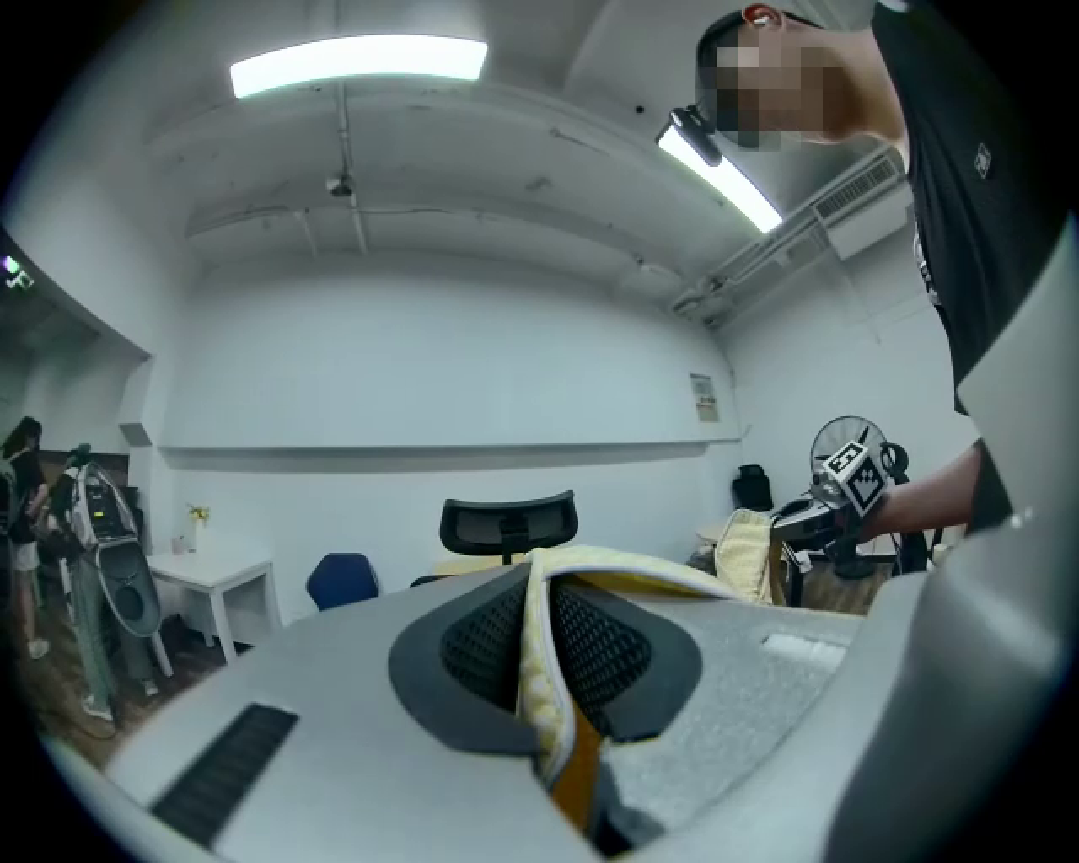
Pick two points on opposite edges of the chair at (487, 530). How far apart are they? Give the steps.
Real span ≈ 34.5 cm
Edges: (440, 534), (576, 524)
Span in the image = √((576 − 440)² + (534 − 524)²) = 136 px
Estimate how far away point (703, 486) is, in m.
2.410
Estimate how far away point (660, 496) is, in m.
2.192
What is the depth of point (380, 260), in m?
1.622
